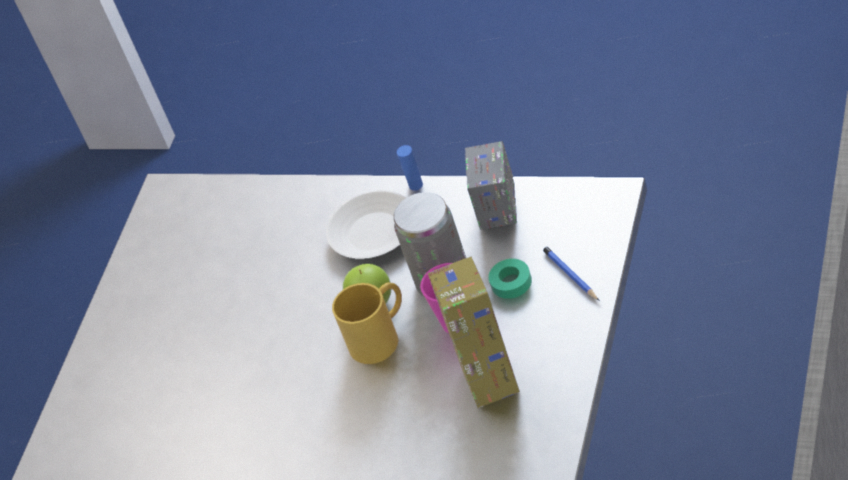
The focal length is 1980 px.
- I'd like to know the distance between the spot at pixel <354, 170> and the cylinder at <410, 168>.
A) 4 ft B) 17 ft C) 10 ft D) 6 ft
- A
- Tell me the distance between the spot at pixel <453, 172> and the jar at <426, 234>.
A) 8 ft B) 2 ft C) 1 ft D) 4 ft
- D
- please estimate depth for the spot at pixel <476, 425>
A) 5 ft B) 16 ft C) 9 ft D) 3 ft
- C
